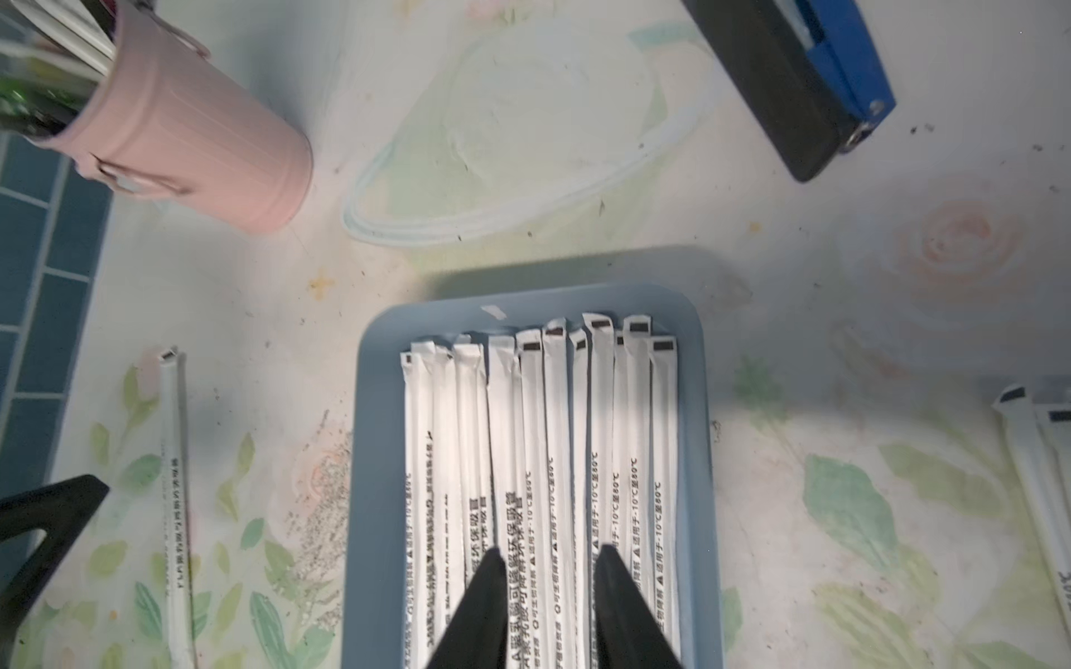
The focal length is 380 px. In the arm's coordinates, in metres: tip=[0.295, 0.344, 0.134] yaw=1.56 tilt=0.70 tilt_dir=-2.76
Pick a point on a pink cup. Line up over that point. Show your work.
Pink cup: pixel (173, 131)
Going straight down, the gripper lands at: (604, 486)
Gap right in the image ≈ -0.240 m
Gap up in the image ≈ 0.187 m
Image right, in the arm's axes = (cos(yaw), sin(yaw)) = (cos(1.56), sin(1.56)) = (0.011, 1.000)
Image up, in the arm's axes = (-sin(yaw), cos(yaw)) = (-1.000, 0.011)
Move = gap right × image right + gap up × image up = -0.240 × (0.011, 1.000) + 0.187 × (-1.000, 0.011) = (-0.190, -0.238) m
Goal = tip + move = (0.295, 0.344) + (-0.190, -0.238) = (0.105, 0.106) m
Distance to move = √((-0.190)² + (-0.238)²) = 0.305 m
Lined up before moving (within 0.02 m)? 0.305 ≥ 0.02, so no
